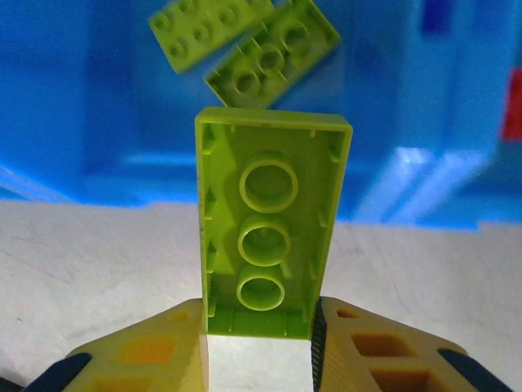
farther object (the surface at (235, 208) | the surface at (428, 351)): surface at (235, 208)
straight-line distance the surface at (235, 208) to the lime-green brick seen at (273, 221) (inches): 0.4
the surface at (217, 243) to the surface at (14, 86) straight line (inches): 4.0
